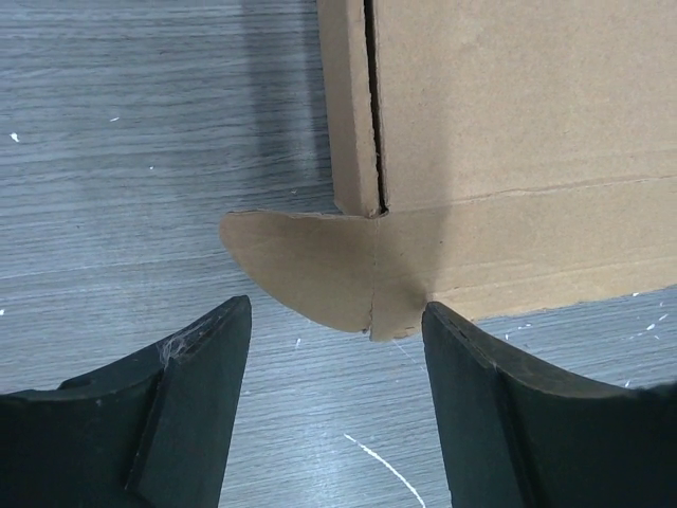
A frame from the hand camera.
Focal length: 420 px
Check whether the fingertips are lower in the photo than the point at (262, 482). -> No.
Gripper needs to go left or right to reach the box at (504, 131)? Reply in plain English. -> The lateral correction needed for the box is to the right.
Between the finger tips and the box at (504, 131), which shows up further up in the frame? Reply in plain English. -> The box at (504, 131) is further up in the frame.
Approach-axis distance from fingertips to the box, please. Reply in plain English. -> Depth-wise, along the approach, the box lies in front of the fingers by 2.5 cm.
